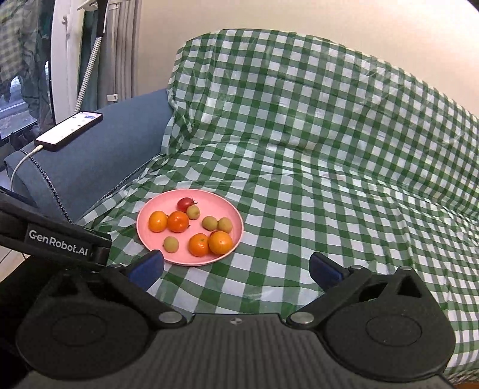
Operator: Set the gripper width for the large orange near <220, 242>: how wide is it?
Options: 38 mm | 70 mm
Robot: 38 mm
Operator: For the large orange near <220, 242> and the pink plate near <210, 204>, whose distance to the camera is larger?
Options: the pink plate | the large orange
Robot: the pink plate
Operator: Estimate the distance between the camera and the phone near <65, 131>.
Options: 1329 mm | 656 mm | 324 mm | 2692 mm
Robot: 324 mm
